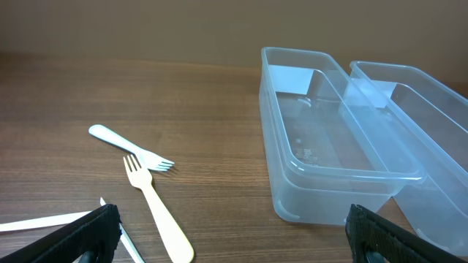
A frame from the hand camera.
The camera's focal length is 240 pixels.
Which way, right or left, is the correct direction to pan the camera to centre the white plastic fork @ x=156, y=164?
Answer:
Left
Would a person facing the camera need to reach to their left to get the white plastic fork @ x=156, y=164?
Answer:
No
